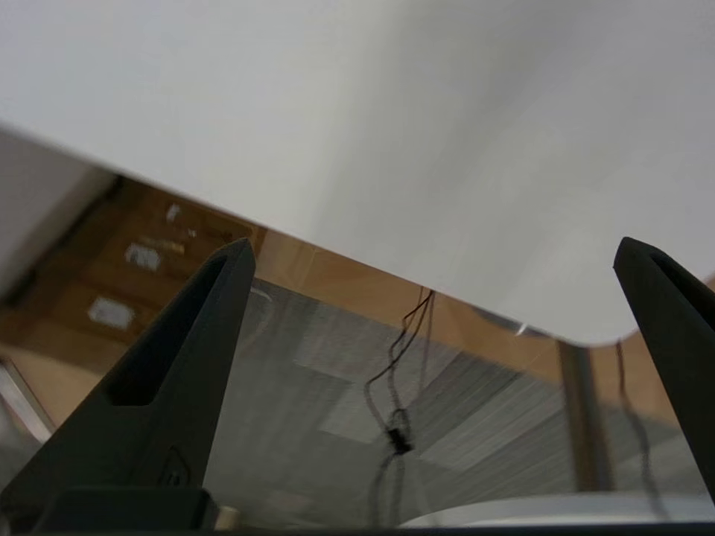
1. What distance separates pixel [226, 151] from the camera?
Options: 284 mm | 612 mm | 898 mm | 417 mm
284 mm
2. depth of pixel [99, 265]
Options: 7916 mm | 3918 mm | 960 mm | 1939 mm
960 mm
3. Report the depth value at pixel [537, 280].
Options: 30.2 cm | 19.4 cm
30.2 cm
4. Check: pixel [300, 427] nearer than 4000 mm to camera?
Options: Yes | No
Yes
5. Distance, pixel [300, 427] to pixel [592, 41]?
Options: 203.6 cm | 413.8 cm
203.6 cm
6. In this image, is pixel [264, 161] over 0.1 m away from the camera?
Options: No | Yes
Yes
